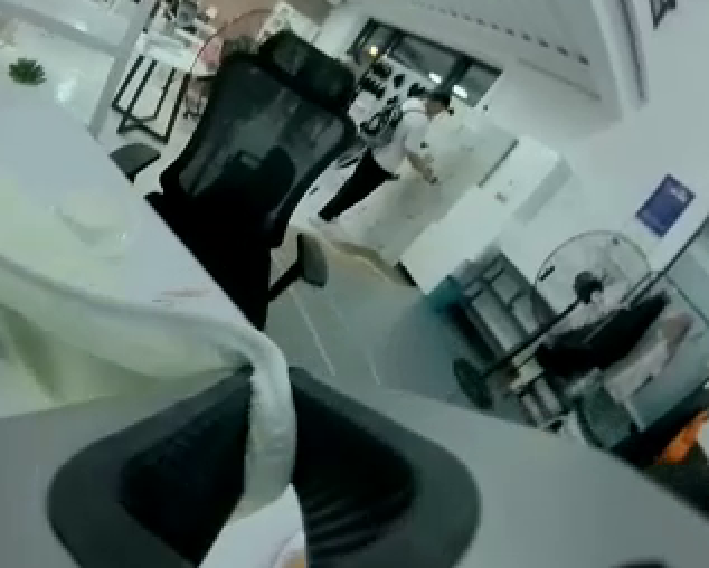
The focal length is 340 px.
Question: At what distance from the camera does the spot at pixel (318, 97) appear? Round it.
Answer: Estimated at 99 cm.

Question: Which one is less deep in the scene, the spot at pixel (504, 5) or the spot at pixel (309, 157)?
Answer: Closer: the spot at pixel (309, 157)

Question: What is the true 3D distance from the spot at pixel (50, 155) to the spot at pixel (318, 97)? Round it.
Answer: Roughly 84 cm in a straight line.

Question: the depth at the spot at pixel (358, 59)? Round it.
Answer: Estimated at 453 cm.

